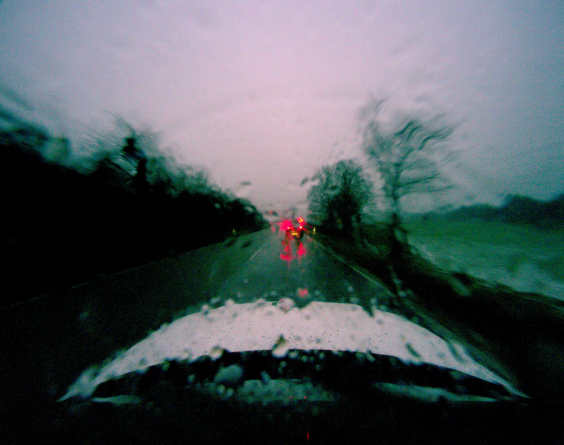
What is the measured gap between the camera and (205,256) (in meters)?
10.2

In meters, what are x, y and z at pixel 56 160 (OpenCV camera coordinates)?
(-10.02, -2.61, 9.23)

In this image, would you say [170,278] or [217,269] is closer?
[170,278]

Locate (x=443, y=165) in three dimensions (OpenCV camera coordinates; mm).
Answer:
(8548, -2995, 11426)

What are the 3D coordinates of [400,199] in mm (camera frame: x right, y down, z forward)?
(6211, -1185, 11412)

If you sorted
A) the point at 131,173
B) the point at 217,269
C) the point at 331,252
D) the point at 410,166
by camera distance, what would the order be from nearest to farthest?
1. the point at 217,269
2. the point at 331,252
3. the point at 410,166
4. the point at 131,173

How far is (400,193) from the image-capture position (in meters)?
11.2

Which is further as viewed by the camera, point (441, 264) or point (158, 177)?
point (441, 264)

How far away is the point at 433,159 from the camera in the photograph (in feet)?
31.7

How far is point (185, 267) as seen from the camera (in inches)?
295

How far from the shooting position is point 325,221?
45577 millimetres

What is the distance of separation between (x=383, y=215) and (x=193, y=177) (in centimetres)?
2094

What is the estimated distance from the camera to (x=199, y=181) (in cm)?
2440

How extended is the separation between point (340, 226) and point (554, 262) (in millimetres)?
29943

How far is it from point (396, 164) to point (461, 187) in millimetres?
2991

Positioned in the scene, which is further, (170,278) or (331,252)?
(331,252)

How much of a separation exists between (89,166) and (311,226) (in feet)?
63.6

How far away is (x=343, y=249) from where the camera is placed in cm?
1106

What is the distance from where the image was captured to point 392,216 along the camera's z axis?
11413 millimetres

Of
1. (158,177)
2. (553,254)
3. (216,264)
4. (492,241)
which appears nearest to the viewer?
(216,264)

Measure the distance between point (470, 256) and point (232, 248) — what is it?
2612 cm

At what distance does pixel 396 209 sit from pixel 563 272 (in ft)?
53.8

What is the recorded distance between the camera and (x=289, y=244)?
747 inches
